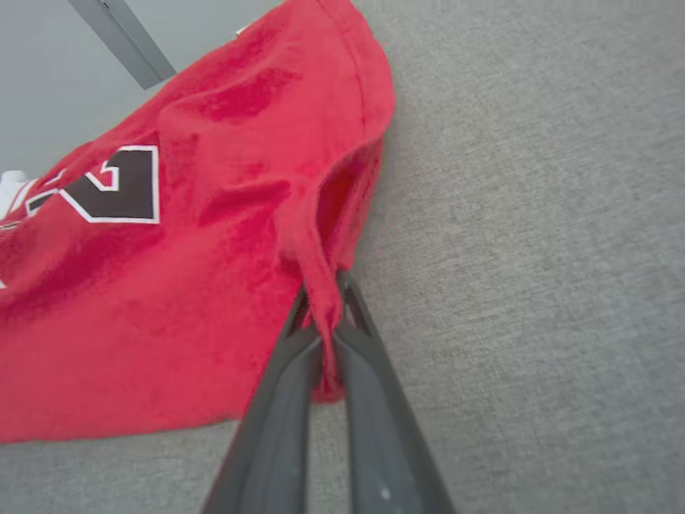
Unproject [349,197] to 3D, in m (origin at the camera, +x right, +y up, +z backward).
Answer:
(0.003, 0.024, -0.141)

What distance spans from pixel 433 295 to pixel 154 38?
0.657 metres

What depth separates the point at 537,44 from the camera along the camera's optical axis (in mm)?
175

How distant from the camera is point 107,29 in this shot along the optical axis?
1.713 ft

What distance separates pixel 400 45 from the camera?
20.9 centimetres

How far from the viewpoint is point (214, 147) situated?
163 mm

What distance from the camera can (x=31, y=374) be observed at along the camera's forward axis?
5.53 inches

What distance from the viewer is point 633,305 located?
0.108m

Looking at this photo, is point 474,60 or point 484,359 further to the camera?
point 474,60

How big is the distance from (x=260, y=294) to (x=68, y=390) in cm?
9.0

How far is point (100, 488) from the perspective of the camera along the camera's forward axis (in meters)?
0.125

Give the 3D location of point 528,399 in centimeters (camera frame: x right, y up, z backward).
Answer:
(5.3, -4.1, -10.4)

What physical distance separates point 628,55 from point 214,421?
227mm

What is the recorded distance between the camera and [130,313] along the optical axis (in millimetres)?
142

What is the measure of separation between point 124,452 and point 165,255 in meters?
0.081

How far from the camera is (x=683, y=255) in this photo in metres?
0.110

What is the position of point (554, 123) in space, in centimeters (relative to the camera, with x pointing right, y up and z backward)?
(8.6, 5.4, -14.7)

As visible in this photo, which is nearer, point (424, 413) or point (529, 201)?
point (424, 413)

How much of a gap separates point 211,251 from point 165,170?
0.174 feet

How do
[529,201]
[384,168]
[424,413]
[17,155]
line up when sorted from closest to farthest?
1. [424,413]
2. [529,201]
3. [384,168]
4. [17,155]

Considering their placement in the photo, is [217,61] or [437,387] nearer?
[437,387]

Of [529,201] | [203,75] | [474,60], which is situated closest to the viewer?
[529,201]

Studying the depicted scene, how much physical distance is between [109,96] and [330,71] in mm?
627
